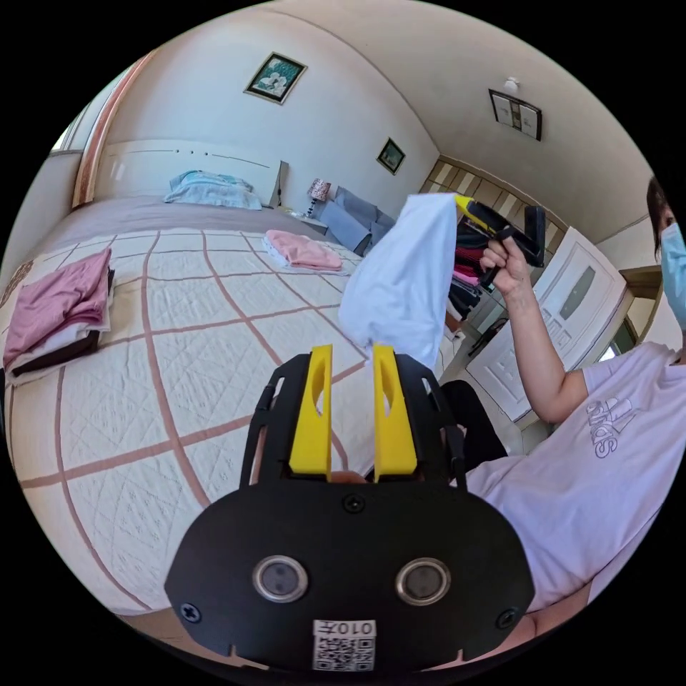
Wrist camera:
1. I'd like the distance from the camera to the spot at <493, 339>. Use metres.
2.30
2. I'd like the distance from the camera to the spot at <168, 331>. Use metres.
0.30
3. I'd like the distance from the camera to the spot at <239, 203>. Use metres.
1.45
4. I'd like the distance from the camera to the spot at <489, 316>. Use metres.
3.74
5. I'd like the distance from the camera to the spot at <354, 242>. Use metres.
2.39
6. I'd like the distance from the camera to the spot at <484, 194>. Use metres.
2.90
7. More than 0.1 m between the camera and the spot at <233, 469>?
Yes
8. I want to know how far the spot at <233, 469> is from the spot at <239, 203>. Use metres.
2.17
